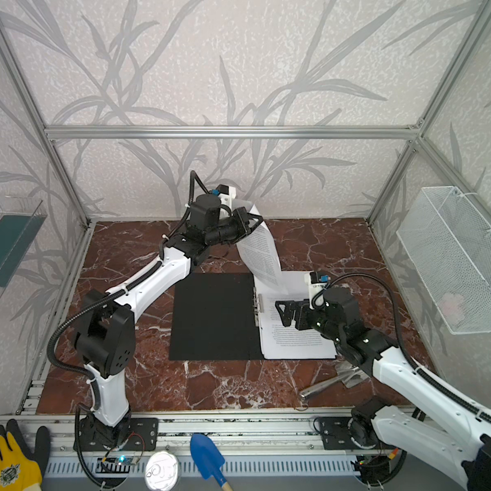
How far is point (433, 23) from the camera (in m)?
0.767
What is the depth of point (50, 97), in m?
0.889
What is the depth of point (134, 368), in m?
0.866
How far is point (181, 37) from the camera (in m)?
0.784
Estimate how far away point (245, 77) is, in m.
0.863
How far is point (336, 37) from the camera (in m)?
0.787
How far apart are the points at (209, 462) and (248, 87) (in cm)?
99.8
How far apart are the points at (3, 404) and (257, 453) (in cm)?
68.4
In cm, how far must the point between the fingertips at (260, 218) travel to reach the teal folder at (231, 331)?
36.7
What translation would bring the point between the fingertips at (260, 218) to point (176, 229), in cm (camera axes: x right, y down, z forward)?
-21.0, 3.7, -12.0
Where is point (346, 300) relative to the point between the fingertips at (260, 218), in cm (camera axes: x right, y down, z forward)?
14.7, 18.7, -19.4
